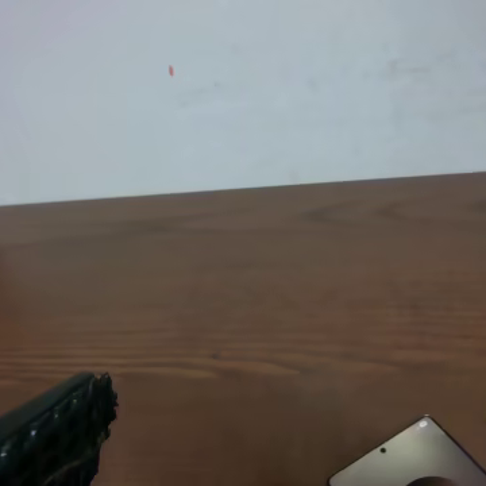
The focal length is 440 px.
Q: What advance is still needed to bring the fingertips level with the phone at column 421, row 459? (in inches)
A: 3.8 in.
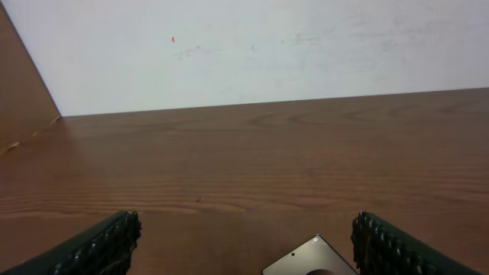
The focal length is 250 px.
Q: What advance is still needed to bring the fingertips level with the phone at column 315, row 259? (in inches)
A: 3.8 in.
